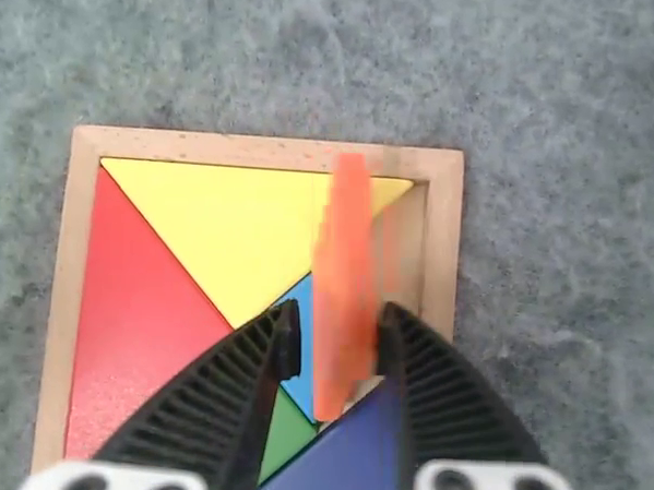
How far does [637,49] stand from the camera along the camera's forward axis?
152 millimetres

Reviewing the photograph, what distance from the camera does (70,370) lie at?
0.150 metres

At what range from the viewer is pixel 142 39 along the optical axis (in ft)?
0.550

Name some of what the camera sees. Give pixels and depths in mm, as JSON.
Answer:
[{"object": "large yellow triangle", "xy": [232, 217], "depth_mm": 149}, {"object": "large red triangle", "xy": [129, 317], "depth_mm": 149}, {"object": "square wooden tray", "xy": [447, 240], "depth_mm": 144}]

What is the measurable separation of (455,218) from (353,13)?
0.251 feet

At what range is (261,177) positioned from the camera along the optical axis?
0.491 ft

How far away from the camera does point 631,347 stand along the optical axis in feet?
0.474

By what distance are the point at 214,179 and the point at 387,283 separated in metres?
0.061

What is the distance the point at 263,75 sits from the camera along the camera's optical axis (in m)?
0.163

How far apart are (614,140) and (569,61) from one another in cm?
2.9

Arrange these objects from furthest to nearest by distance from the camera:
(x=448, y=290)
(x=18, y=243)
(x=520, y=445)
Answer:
(x=18, y=243) > (x=448, y=290) > (x=520, y=445)

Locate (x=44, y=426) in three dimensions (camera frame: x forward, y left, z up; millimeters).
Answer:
(149, 84, -54)

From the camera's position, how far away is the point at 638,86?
0.151 metres

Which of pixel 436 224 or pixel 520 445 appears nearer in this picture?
pixel 520 445

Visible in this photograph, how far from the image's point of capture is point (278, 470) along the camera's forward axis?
0.468 feet

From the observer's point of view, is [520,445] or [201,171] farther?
[201,171]

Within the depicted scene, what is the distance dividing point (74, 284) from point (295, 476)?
87 millimetres

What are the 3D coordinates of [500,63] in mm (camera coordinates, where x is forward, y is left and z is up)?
(156, -55, 58)
